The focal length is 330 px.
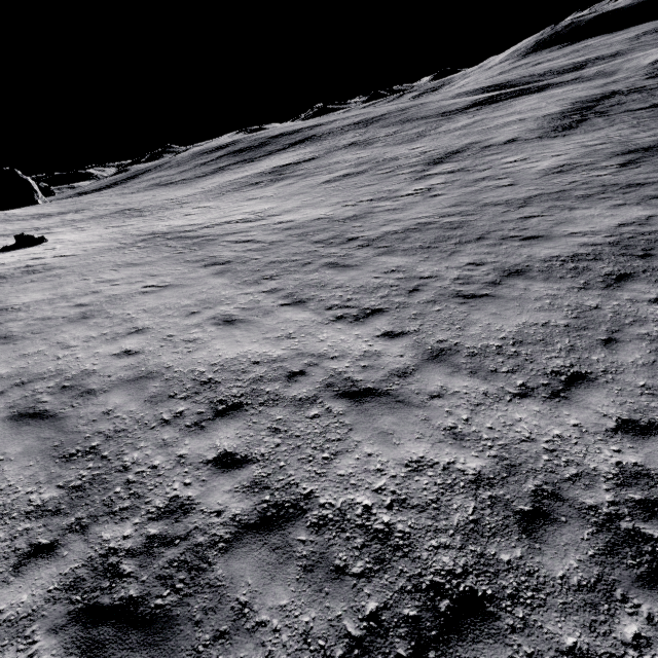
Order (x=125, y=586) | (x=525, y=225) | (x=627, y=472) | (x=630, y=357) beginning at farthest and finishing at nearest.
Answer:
(x=525, y=225)
(x=630, y=357)
(x=627, y=472)
(x=125, y=586)

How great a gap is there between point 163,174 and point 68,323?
70870mm

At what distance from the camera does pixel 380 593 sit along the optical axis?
339 centimetres

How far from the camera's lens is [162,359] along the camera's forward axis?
7.04 m

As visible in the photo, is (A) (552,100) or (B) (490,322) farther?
(A) (552,100)

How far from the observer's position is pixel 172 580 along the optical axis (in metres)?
3.63

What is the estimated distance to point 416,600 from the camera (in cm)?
332

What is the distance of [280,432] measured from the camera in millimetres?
5230

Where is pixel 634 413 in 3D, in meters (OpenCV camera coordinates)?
(4.52, 1.25, 4.87)

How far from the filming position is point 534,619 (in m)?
3.14

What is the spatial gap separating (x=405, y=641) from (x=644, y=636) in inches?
84.3

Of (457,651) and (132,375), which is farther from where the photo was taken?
(132,375)

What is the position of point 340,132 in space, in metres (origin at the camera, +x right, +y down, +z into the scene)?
(1.98, -33.01, 55.16)

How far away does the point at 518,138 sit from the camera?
23.2m

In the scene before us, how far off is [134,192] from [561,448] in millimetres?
61092

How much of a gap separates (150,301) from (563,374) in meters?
10.3

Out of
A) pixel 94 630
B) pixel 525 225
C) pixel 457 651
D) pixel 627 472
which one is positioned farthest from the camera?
pixel 525 225

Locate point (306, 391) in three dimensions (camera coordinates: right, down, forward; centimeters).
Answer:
(-40, 113, 596)

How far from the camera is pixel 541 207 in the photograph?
12.3m

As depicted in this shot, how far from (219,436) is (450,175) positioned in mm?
19667

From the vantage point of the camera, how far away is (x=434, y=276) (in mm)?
9242

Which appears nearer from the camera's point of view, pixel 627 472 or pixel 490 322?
pixel 627 472

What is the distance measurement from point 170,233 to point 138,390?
588 inches
